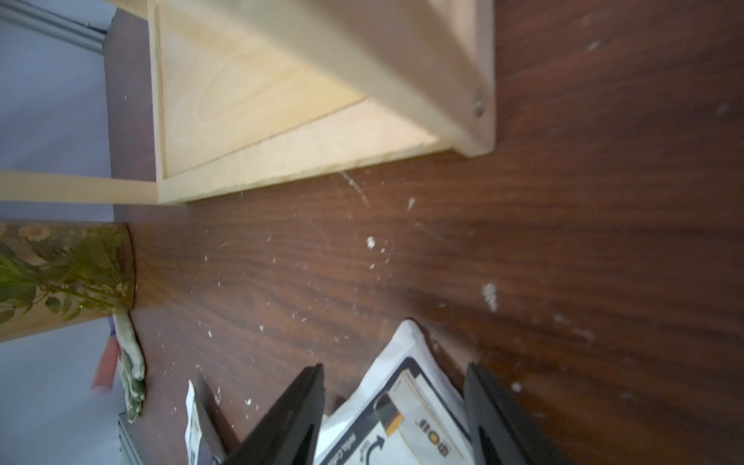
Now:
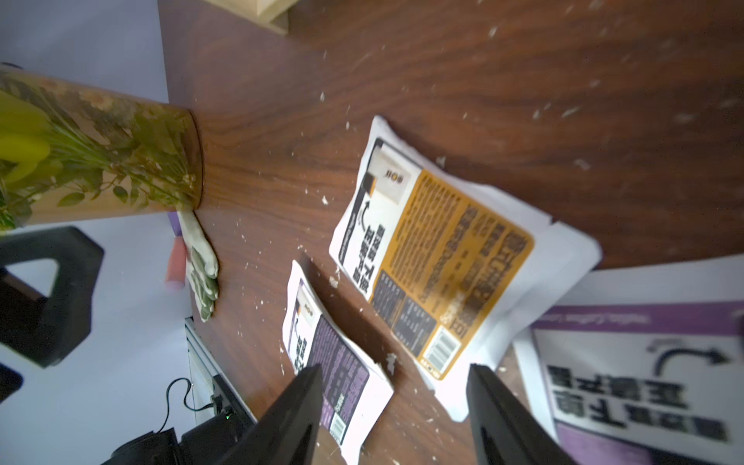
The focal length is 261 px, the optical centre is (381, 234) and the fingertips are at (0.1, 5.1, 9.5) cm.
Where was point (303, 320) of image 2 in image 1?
[194, 435]
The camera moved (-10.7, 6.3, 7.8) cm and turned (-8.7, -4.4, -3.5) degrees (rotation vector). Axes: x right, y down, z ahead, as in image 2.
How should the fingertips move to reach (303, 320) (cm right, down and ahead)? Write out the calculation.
Same point in image 1: (194, 435)
Lens distortion: small
With the camera's turn undone = (194, 435) rotated by (8.7, 4.4, 3.5) degrees = (229, 361)
Parallax in x = 229 - 303 = -74 px
Pixels from centre = 229 - 381 = -152 px
Depth = (focal length * move right - pixels from centre * move ahead) / parallax = (261 * (-10.7) - (-152) * 7.8) / (-74) = (-2792.7 - (-1185.6)) / (-74) = -1607.1 / (-74) = 21.7 cm
Right of the camera ~ -6.4 cm
Down from the camera ~ 6.7 cm
Offset = (right, down, depth) - fingertips = (-6.4, 6.7, 21.7) - (0.1, 5.1, 9.5) = (-6.5, 1.6, 12.2) cm
If I closed now, would that point be between the fingertips? no
